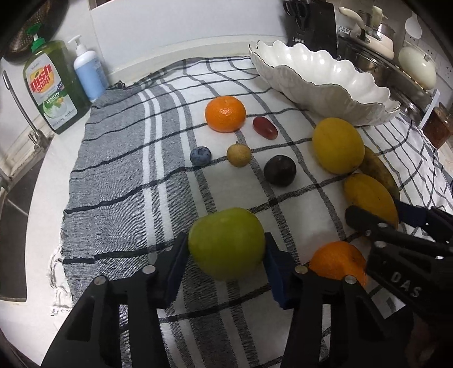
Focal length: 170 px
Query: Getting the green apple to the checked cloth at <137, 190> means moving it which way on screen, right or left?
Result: left
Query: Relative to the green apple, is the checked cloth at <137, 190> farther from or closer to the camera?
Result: farther
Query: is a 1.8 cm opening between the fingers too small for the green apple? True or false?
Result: true
